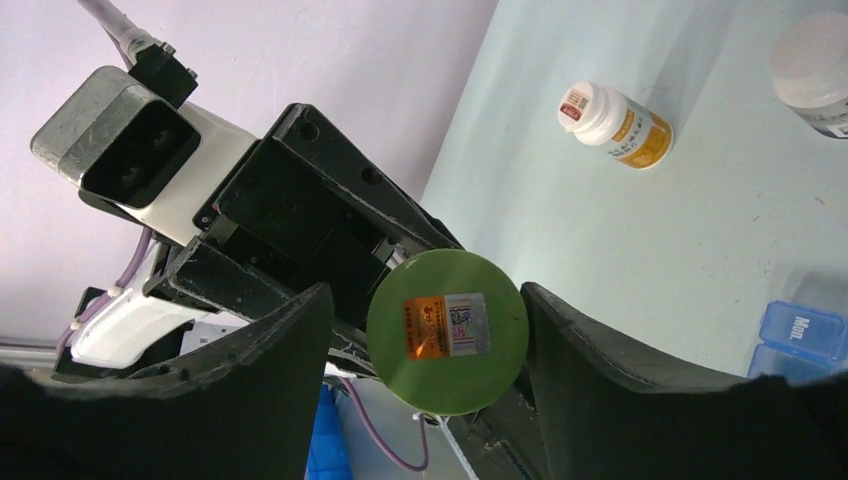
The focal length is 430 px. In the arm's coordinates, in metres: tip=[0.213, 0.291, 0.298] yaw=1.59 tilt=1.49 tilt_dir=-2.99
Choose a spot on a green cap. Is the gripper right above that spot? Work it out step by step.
Green cap: at (449, 332)
Going straight down, the gripper lands at: (792, 382)
Gap right in the image ≈ 0.016 m (measured in the arm's xy plane; from this camera angle, the point appears left of the landing spot)
Gap up in the image ≈ -0.019 m (measured in the arm's xy plane; from this camera angle, the point appears above the landing spot)
Image right, in the arm's axes = (cos(yaw), sin(yaw)) = (cos(1.59), sin(1.59)) = (-0.019, 1.000)
Image up, in the arm's axes = (-sin(yaw), cos(yaw)) = (-1.000, -0.019)
Move = gap right × image right + gap up × image up = 0.016 × (-0.019, 1.000) + (-0.019) × (-1.000, -0.019) = (0.019, 0.016) m
New position = tip + move = (0.213, 0.291) + (0.019, 0.016) = (0.232, 0.307) m
Distance to move = √(0.019² + 0.016²) = 0.025 m
Lined up (within 0.02 m)? 0.025 ≥ 0.02, so no
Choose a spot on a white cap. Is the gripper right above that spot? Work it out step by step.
White cap: at (808, 59)
Going straight down, the gripper lands at: (792, 382)
Gap right in the image ≈ 0.099 m
Gap up in the image ≈ 0.146 m
Image right, in the arm's axes = (cos(yaw), sin(yaw)) = (cos(1.59), sin(1.59)) = (-0.019, 1.000)
Image up, in the arm's axes = (-sin(yaw), cos(yaw)) = (-1.000, -0.019)
Move = gap right × image right + gap up × image up = 0.099 × (-0.019, 1.000) + 0.146 × (-1.000, -0.019) = (-0.148, 0.096) m
New position = tip + move = (0.213, 0.291) + (-0.148, 0.096) = (0.065, 0.387) m
Distance to move = √((-0.148)² + 0.096²) = 0.176 m
Lined up (within 0.02 m)? 0.176 ≥ 0.02, so no
